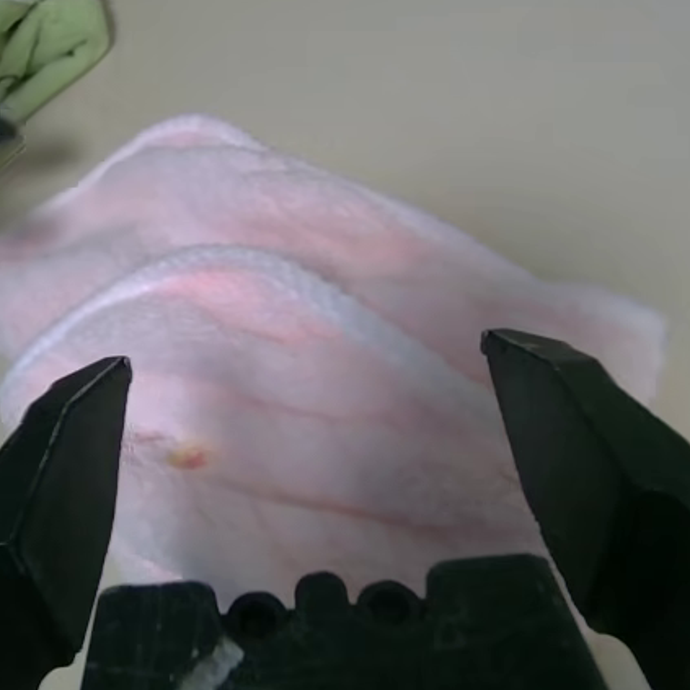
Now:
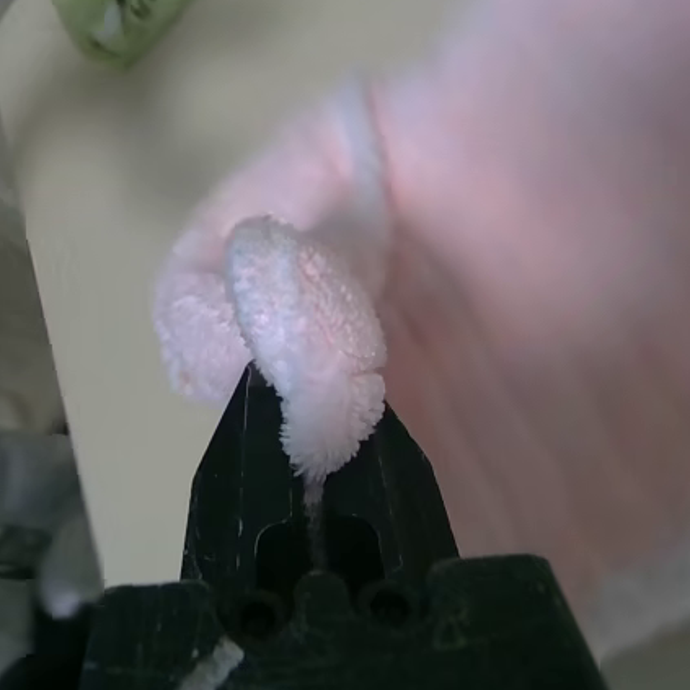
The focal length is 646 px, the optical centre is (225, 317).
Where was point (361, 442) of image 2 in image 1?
on the gripper
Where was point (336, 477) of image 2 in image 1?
on the gripper
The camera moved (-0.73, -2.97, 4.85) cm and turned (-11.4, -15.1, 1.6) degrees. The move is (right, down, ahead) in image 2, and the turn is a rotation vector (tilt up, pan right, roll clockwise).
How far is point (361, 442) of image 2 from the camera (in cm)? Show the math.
Same point in image 1: it moves with the camera, so can't triangulate
Depth by eye ≈ 10.0 cm
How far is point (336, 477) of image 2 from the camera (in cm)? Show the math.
Same point in image 1: it moves with the camera, so can't triangulate
Depth by eye ≈ 9.5 cm
